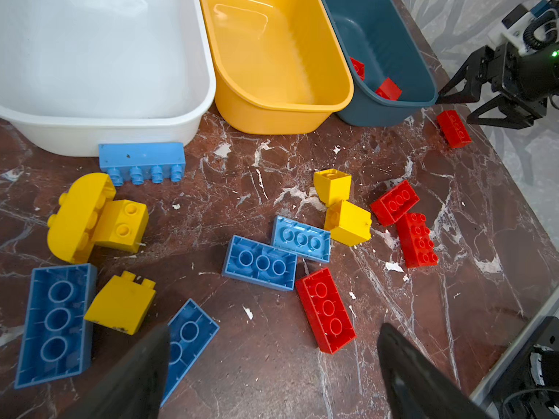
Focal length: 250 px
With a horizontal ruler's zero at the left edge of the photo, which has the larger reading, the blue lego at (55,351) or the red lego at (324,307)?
the red lego
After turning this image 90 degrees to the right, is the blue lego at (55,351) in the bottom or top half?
top
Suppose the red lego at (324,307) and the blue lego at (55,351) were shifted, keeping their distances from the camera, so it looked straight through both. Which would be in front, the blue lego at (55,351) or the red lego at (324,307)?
the blue lego
